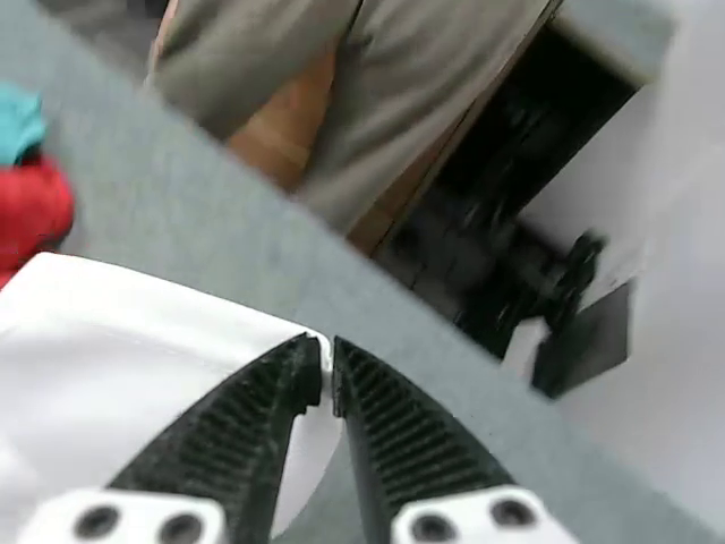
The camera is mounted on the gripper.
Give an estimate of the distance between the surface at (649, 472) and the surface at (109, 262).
Roughly 0.740 metres.
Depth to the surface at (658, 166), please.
Roughly 1.099 metres.
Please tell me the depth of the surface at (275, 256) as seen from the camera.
Roughly 0.492 metres.
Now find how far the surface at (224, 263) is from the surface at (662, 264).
Roughly 0.881 metres.
